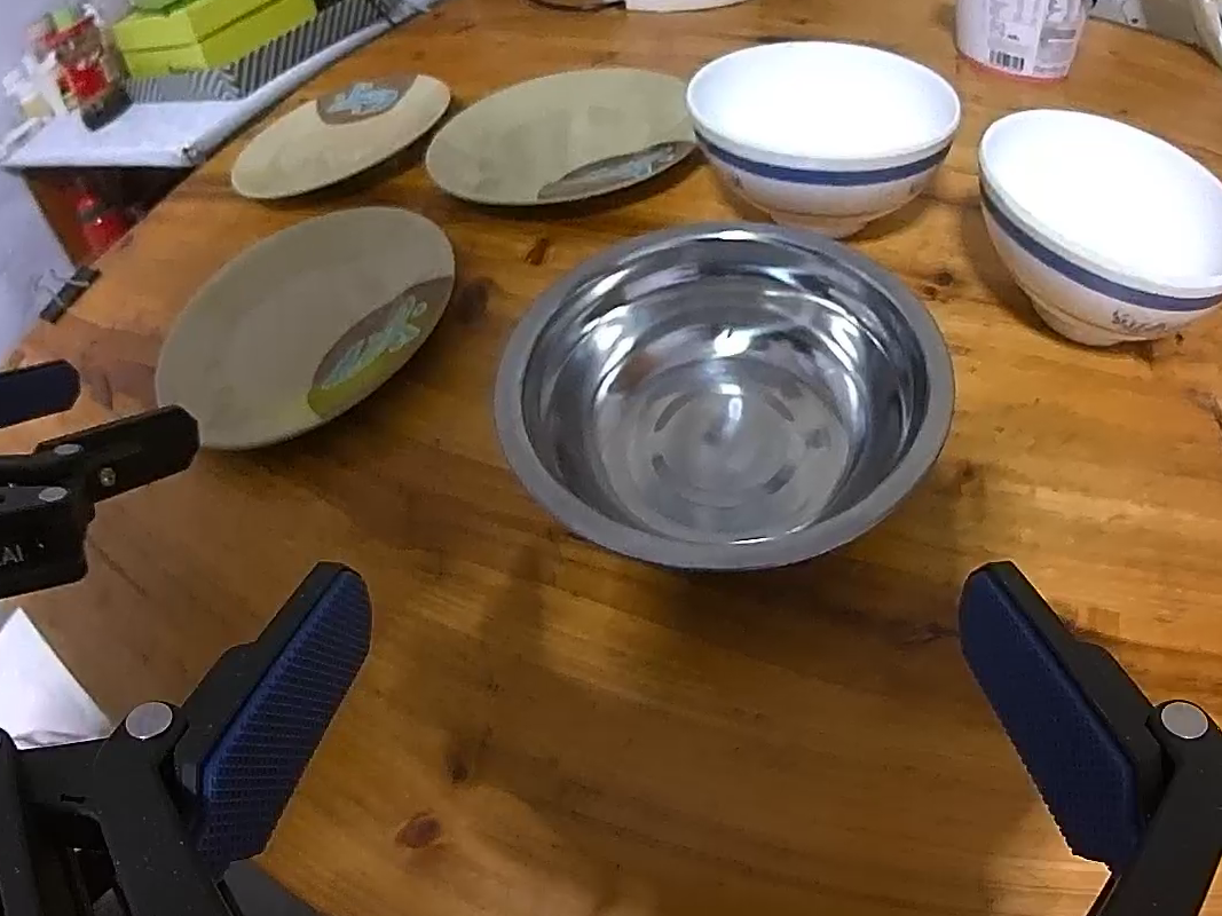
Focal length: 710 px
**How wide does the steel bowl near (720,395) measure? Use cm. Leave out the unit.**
12.6

